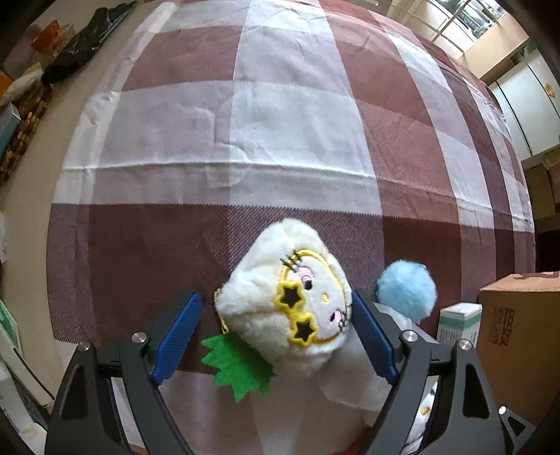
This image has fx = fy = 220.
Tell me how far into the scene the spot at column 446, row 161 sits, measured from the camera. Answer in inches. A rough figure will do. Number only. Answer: 6
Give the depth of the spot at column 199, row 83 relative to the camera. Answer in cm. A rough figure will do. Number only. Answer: 13
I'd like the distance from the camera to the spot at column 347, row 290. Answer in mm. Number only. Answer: 105
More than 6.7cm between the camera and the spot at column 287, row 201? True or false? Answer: true
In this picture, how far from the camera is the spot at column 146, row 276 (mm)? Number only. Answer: 113
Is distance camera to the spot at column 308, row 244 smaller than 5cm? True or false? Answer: false
